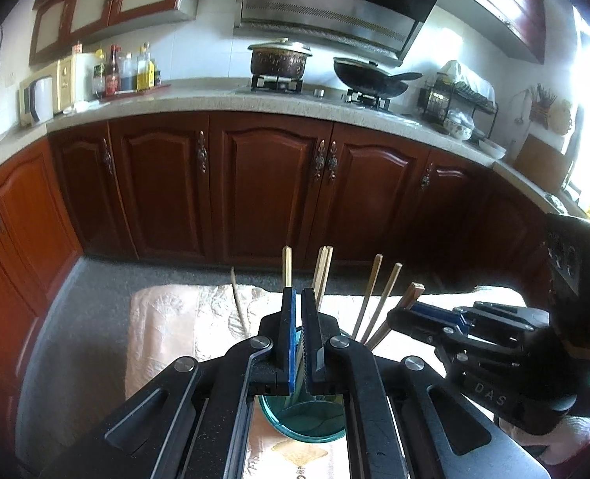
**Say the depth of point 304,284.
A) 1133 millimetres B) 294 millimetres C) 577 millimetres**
A

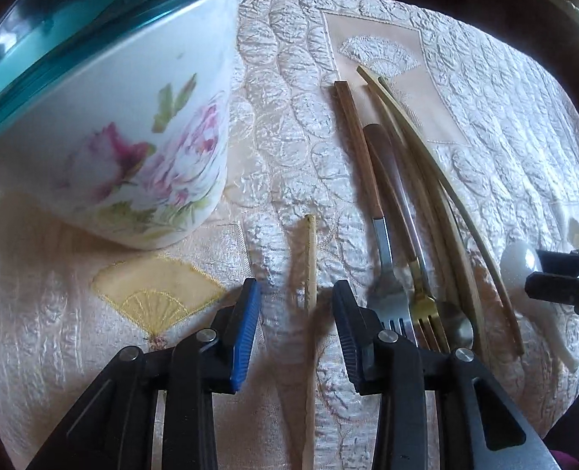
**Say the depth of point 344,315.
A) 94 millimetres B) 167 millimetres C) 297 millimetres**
A

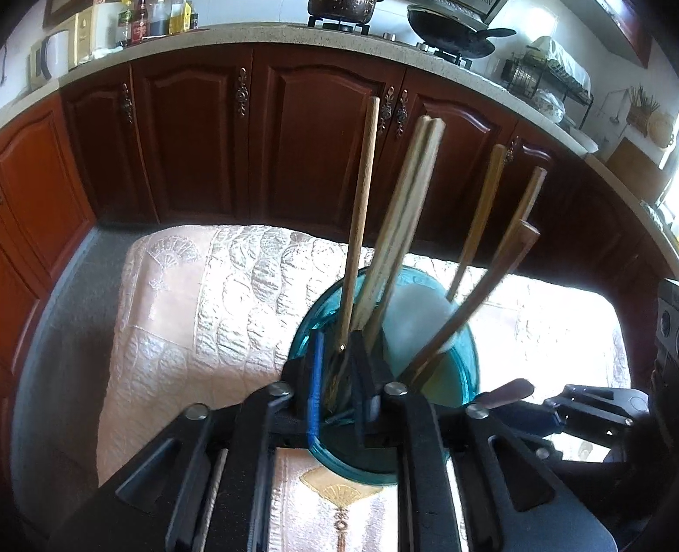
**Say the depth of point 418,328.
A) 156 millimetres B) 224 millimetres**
A

